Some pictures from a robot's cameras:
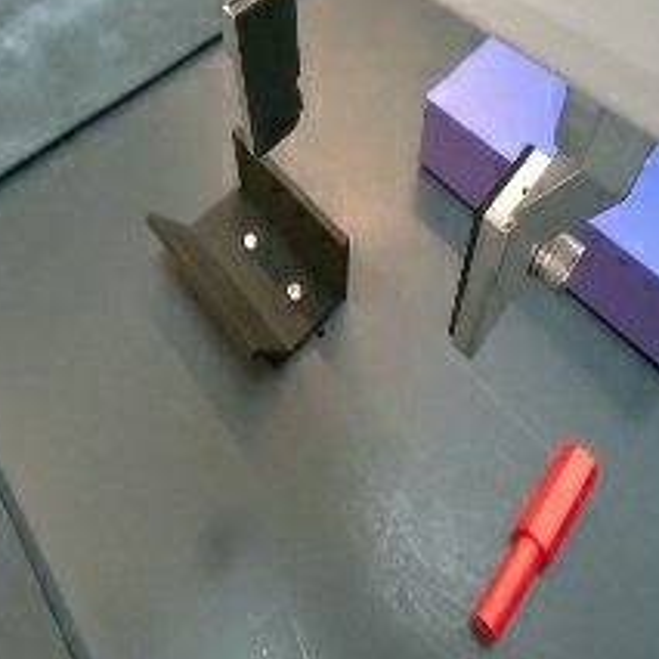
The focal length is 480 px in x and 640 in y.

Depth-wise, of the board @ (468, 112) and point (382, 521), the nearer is point (382, 521).
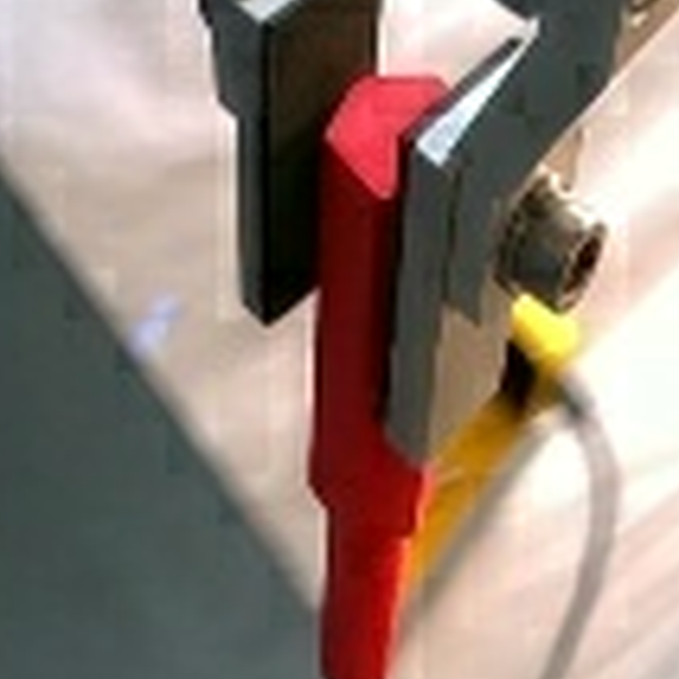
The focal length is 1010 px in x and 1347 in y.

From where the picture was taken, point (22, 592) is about 513 mm away.
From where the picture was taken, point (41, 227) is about 650 mm away.
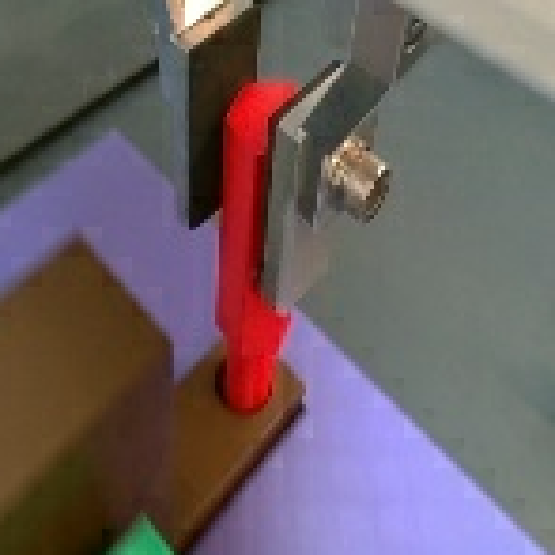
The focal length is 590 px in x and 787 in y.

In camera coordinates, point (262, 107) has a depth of 135 mm.
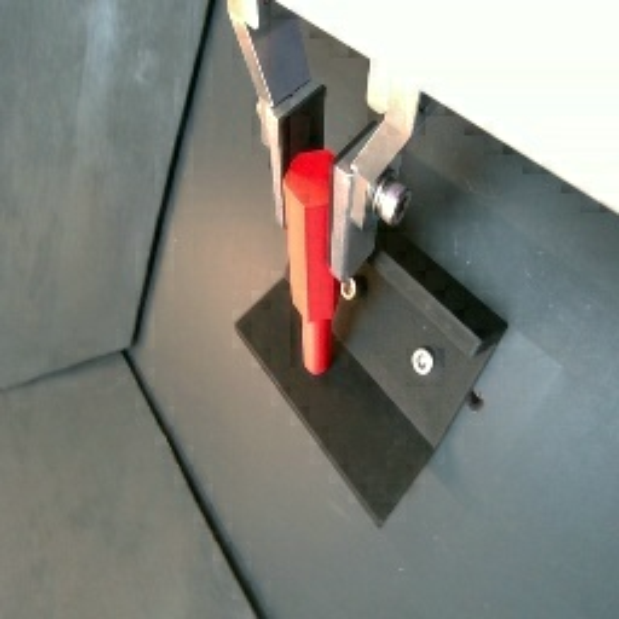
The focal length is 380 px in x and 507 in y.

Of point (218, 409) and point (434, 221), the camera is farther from point (218, 409).
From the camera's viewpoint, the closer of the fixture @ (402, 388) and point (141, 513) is the fixture @ (402, 388).
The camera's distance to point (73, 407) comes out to 377 mm.
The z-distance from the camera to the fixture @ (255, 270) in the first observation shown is 360 mm.
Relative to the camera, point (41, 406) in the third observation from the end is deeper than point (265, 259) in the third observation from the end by 433 mm.
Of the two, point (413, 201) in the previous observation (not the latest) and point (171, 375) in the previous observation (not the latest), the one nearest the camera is point (171, 375) in the previous observation (not the latest).
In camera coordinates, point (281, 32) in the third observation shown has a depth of 427 mm.
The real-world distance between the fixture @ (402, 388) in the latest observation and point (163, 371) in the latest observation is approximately 245 mm.
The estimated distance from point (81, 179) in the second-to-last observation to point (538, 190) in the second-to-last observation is 268 mm.
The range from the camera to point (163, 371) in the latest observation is 358 mm.
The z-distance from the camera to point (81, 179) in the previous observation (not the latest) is 245 mm.
